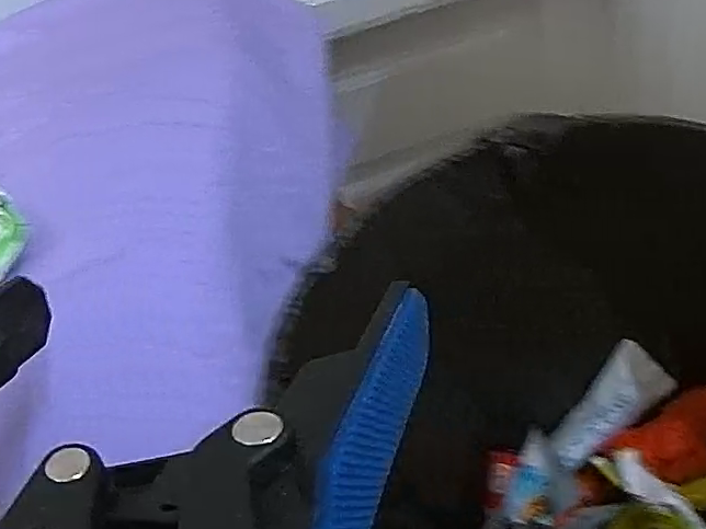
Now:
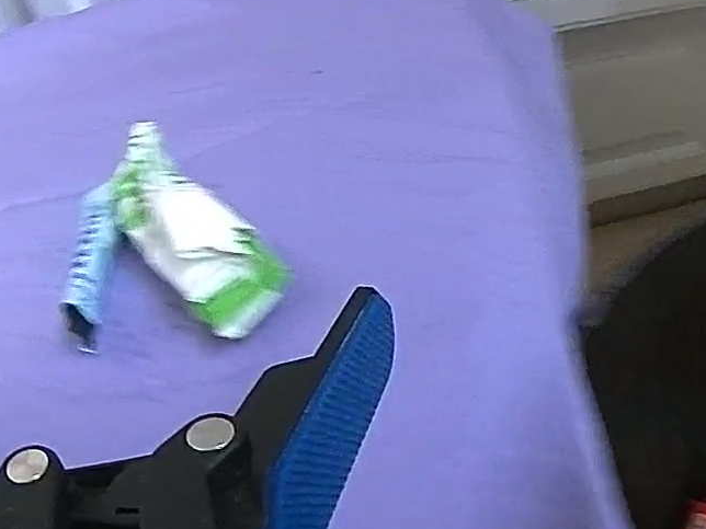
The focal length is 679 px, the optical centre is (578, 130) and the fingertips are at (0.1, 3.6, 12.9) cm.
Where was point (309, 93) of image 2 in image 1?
[76, 92]
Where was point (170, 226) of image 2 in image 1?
out of view
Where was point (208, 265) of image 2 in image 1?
out of view
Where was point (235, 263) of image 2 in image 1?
out of view
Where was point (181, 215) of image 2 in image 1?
out of view
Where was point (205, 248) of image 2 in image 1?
out of view
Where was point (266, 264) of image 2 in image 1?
[13, 221]
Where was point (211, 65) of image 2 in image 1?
[14, 82]
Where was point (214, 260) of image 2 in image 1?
out of view
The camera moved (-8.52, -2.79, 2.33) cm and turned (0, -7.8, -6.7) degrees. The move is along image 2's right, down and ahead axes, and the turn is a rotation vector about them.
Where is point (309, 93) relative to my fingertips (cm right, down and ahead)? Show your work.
Match in image 1: (76, 92)
Lens distortion: too large to triangulate
Depth ~ 26.0 cm
Right of the camera ~ -10.9 cm
Down from the camera ~ -1.5 cm
Offset = (right, down, depth) - fingertips = (-10.9, -1.5, 26.0) - (0.1, 3.6, 12.9) = (-11.0, -5.1, 13.1) cm
Between the fingers? no
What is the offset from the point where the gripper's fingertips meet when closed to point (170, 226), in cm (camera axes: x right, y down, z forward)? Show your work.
Match in image 1: out of view, so can't triangulate
Depth ~ 16.9 cm
Right of the camera ~ -11.8 cm
Down from the camera ~ 2.8 cm
Offset = (right, down, depth) - fingertips = (-11.8, 2.8, 16.9) - (0.1, 3.6, 12.9) = (-11.9, -0.8, 4.0) cm
Between the fingers? no
